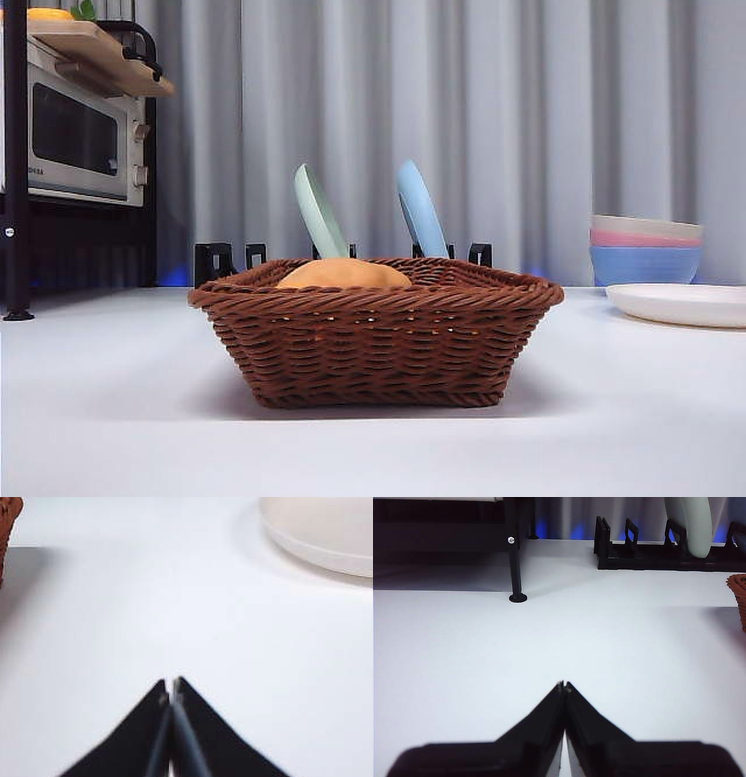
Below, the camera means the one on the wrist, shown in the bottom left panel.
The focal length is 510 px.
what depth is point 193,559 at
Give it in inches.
Roughly 16.5 in.

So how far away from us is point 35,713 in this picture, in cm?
Roughly 29.1 cm.

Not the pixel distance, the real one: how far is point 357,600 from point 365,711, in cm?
Roughly 10.3 cm.

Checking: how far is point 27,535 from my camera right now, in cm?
Roughly 48.4 cm.

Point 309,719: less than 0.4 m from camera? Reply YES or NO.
YES.

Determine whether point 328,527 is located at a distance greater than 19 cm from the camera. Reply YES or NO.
YES.

